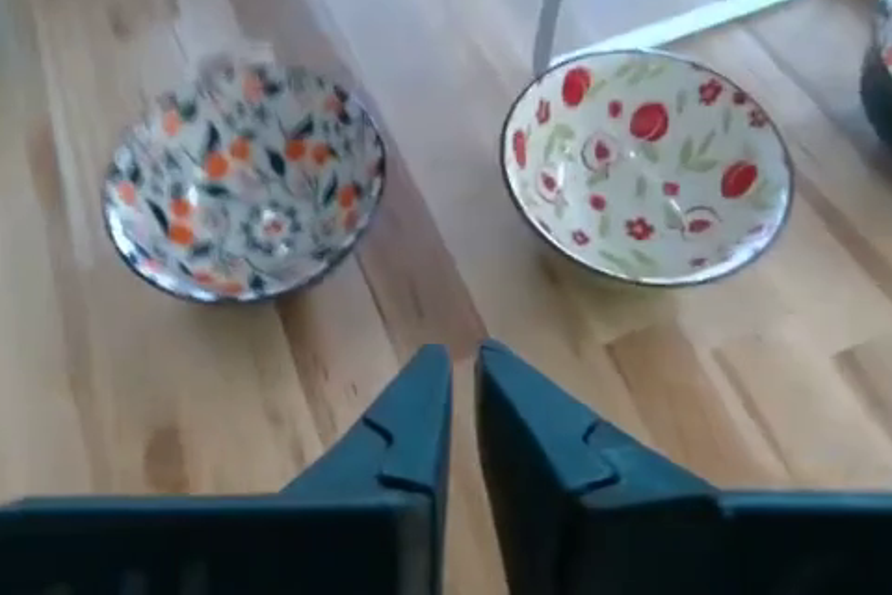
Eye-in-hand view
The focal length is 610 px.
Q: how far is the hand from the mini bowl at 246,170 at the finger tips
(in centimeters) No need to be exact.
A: 23
